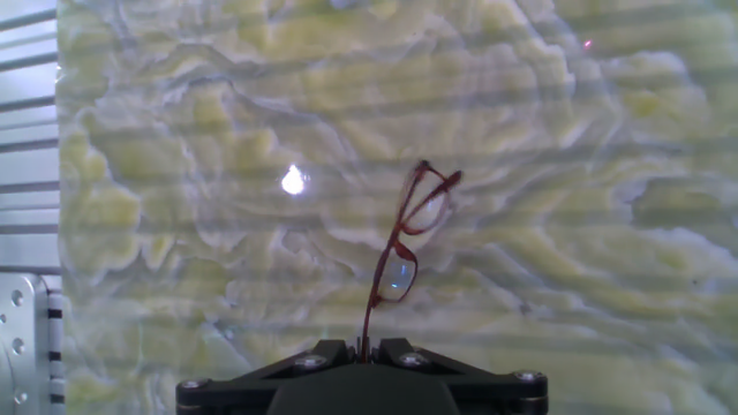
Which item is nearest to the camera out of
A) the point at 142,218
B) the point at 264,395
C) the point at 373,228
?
the point at 264,395

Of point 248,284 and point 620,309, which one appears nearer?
point 620,309

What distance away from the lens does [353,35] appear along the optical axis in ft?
1.223

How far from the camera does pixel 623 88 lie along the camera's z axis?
1.018ft

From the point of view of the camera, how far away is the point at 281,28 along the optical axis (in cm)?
39.4

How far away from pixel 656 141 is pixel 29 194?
52.6 centimetres

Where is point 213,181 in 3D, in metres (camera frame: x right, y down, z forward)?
(-0.127, -0.017, 0.418)

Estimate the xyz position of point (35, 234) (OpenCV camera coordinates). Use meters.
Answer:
(-0.318, 0.030, 0.493)

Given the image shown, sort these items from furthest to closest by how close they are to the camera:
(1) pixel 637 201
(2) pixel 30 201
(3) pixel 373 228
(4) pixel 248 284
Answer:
(2) pixel 30 201
(4) pixel 248 284
(3) pixel 373 228
(1) pixel 637 201

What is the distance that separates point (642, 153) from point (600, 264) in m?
0.070

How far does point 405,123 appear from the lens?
14.15 inches

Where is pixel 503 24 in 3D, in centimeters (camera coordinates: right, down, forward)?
(8.4, -11.4, 33.5)

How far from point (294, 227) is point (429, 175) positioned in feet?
0.364

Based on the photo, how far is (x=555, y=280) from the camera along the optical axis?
1.067 feet

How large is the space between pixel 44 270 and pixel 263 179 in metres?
0.254

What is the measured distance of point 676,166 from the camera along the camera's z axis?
11.85 inches

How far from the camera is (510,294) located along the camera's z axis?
0.335m

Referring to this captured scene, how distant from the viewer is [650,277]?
30.6 cm

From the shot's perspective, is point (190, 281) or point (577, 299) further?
point (190, 281)

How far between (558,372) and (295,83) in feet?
0.882

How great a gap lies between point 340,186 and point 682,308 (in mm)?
227

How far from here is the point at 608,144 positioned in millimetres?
314

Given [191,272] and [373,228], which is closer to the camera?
[373,228]
